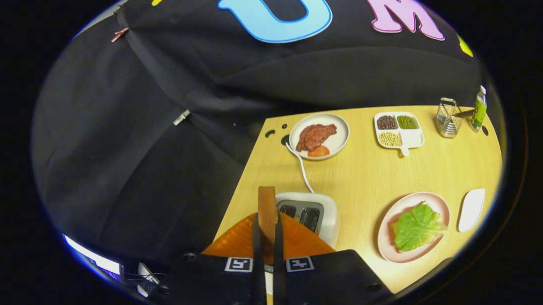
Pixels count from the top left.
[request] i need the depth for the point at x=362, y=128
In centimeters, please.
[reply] 48.0 centimeters from the camera.
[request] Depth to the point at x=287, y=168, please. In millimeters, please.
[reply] Estimated at 511 millimeters.
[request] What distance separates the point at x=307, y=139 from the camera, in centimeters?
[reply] Looks like 51.9 centimeters.
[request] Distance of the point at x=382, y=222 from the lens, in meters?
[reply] Depth: 0.265 meters.
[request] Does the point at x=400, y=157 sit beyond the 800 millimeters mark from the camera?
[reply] no
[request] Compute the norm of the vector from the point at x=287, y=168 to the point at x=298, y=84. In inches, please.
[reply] Estimated: 14.0 inches.
